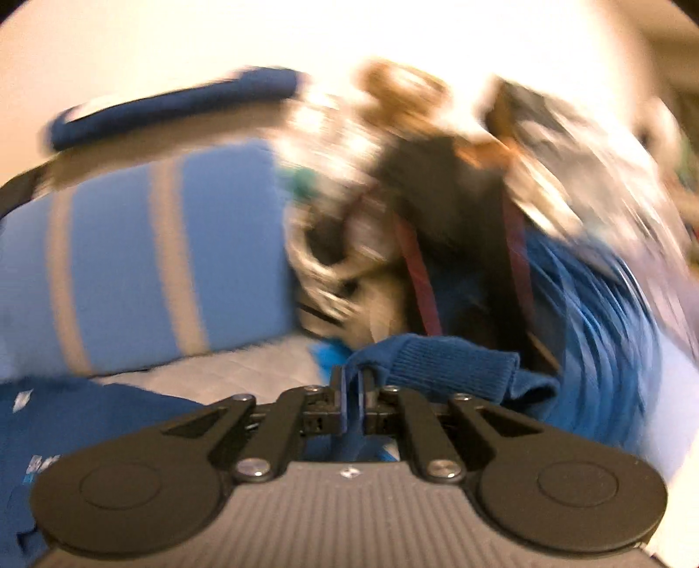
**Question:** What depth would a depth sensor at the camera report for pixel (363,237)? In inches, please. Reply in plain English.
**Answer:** About 16.8 inches.

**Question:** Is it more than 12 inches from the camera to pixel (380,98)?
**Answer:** Yes

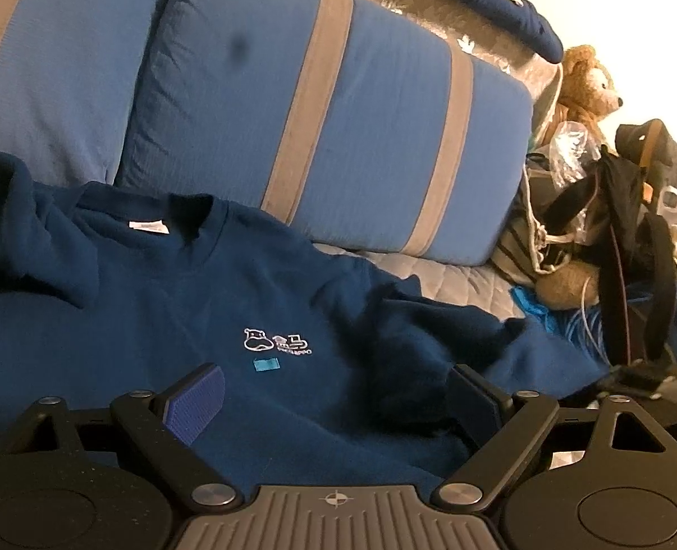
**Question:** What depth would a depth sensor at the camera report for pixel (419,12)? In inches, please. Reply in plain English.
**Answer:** About 22.6 inches.

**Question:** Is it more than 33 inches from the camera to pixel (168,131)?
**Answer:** No

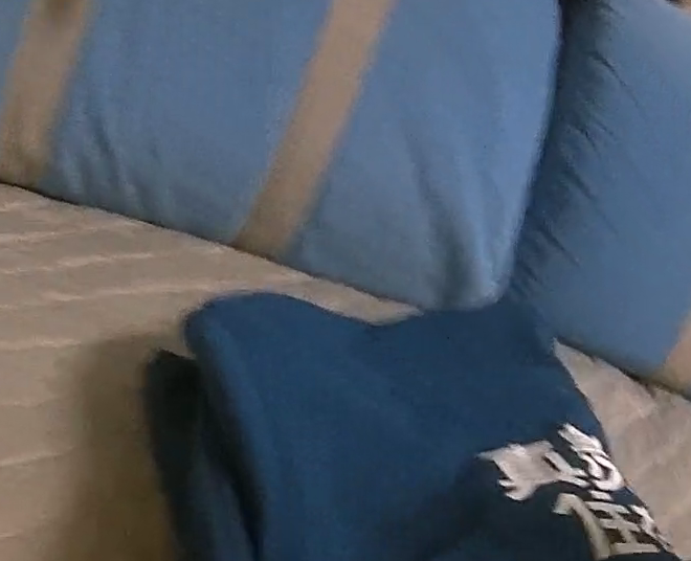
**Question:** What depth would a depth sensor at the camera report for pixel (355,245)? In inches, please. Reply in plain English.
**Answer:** About 23.8 inches.

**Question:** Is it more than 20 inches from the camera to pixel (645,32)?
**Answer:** Yes

